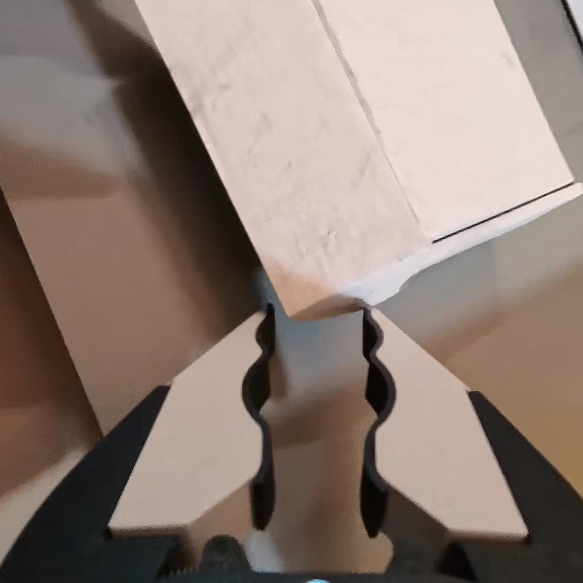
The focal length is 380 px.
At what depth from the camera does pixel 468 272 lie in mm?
207

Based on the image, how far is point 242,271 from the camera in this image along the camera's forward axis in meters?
0.17

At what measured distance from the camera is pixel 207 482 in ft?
0.22

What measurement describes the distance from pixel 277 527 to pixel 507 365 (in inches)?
5.87

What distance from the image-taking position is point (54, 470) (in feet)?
0.67

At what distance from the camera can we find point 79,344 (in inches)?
5.72

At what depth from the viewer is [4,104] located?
163mm

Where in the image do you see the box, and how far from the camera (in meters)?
(358, 88), 0.126 meters

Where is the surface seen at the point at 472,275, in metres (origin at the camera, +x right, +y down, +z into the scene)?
(0.103, -0.008, 0.208)

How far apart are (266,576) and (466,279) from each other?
19.3 centimetres

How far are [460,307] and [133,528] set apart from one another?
0.610 ft

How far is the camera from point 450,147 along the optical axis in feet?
0.45

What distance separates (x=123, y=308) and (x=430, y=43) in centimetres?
15.2

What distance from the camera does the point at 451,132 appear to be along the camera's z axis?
0.462 feet

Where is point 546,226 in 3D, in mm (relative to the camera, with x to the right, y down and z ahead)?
(163, -39, 235)
